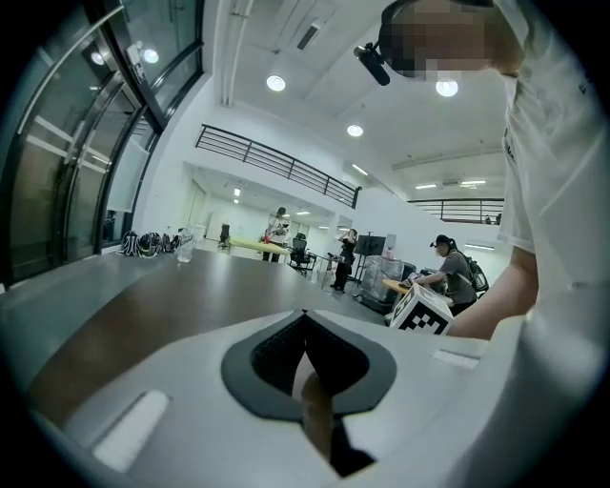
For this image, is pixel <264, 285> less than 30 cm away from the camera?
nope
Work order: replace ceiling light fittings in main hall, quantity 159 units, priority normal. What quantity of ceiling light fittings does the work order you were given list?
The work order lists 159 units.
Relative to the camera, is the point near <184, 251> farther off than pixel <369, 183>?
nope
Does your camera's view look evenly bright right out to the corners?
No, the corners fade to black around the rounded fisheye view.
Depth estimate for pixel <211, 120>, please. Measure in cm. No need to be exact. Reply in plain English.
The distance between the lens and pixel <211, 120> is 309 cm.
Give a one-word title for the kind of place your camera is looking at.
Workspace
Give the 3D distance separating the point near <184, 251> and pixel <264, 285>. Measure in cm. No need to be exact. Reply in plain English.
A straight line from the point near <184, 251> to pixel <264, 285> would be 43 cm long.
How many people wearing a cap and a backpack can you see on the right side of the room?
There is one person there with a cap and a backpack.
